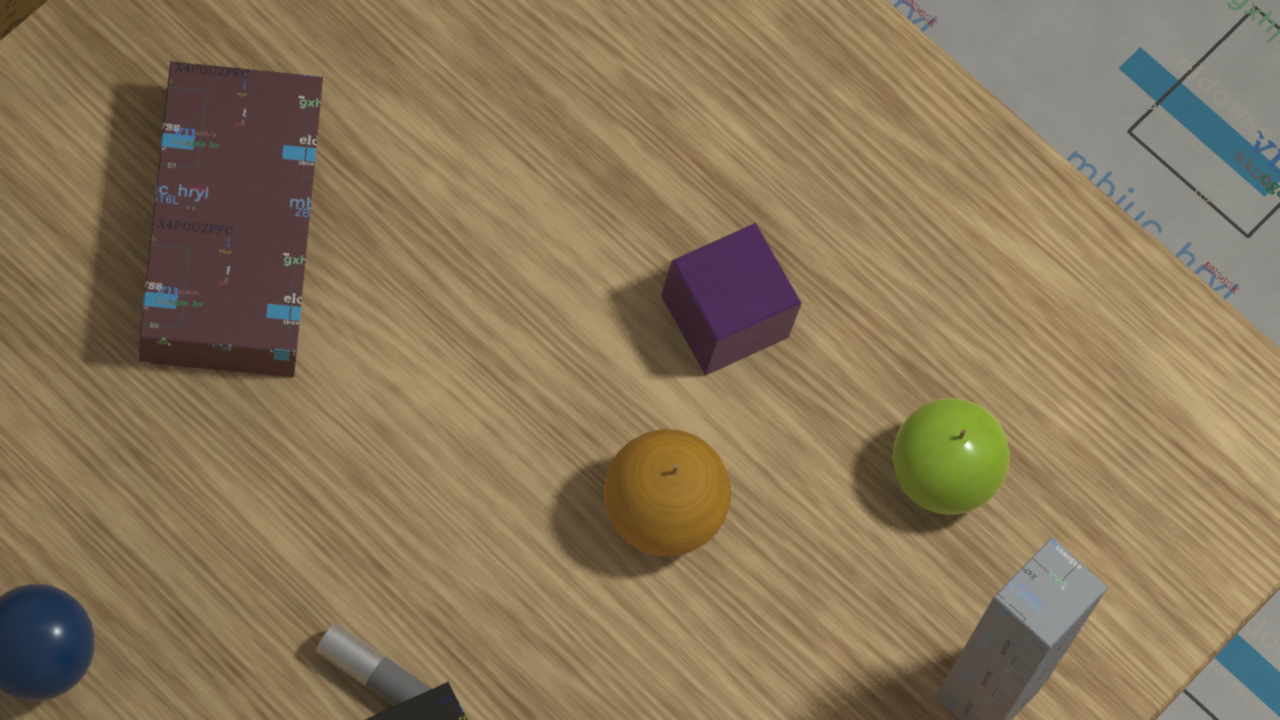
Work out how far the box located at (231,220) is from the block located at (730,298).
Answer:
~1.0ft
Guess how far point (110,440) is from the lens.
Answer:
~8.4ft
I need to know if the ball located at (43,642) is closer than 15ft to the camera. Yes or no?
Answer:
yes
